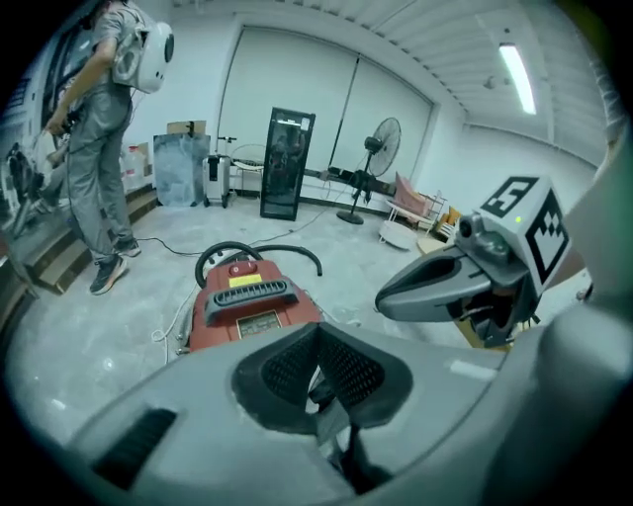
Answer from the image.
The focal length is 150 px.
A straight line from the point at (411,173) to the black cabinet seen at (288,163) would be 2.81 m long.
Relative to the camera, the point at (411,173) sits at a depth of 2.68 m.
A straight line from the point at (413,170) to the fan seen at (381,148) would be 1.56 m long.
The direct distance between the point at (419,304) and the point at (352,317) works out to 0.74 m.
Of the fan seen at (381,148) and the point at (352,317), the one in front from the camera's view is the point at (352,317).
